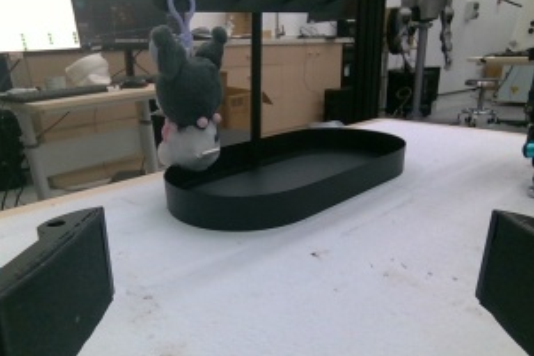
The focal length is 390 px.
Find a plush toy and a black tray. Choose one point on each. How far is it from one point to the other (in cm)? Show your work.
Plush toy: pixel (188, 82), depth ≈ 33.0 cm
Black tray: pixel (282, 176), depth ≈ 43.3 cm
Difference across the image ≈ 11.4 cm
Depth difference = 43.3 - 33.0 = 10.3 cm
Total distance = √(difference across the image² + depth difference²) = √(11.4² + 10.3²) = 15.4 cm
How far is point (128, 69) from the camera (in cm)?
194.4
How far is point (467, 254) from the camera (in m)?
0.262
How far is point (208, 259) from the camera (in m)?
0.269
